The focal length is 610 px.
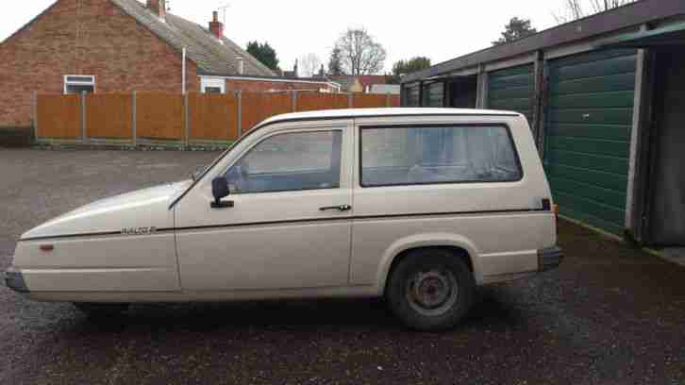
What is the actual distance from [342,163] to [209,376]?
5.94 ft

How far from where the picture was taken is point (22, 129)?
26.2m

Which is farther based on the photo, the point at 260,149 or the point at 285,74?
the point at 285,74

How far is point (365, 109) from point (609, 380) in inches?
106

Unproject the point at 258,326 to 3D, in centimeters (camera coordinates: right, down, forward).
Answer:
(-68, 110, 499)

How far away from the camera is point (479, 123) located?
488 centimetres

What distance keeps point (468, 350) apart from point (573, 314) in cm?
135

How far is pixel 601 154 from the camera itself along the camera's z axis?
859cm

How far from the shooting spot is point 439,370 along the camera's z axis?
163 inches

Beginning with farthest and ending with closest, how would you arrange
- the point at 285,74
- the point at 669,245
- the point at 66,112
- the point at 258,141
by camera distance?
the point at 285,74
the point at 66,112
the point at 669,245
the point at 258,141

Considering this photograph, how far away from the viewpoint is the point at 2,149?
25.3 metres

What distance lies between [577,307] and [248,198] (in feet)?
10.3

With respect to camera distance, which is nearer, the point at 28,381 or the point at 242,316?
the point at 28,381

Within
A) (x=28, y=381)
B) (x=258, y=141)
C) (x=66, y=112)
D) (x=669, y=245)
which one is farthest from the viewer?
(x=66, y=112)

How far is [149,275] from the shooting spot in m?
4.54

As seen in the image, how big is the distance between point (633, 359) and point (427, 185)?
75.7 inches

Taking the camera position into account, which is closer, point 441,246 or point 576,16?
point 441,246

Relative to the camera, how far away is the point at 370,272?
4.66 meters

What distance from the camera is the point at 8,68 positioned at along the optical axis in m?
29.8

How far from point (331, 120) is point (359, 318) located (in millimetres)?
1707

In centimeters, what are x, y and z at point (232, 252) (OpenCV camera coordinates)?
(-82, 44, 452)

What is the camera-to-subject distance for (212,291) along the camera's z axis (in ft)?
15.1

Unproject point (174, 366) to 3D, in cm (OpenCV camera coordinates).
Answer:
(-116, 120, 421)
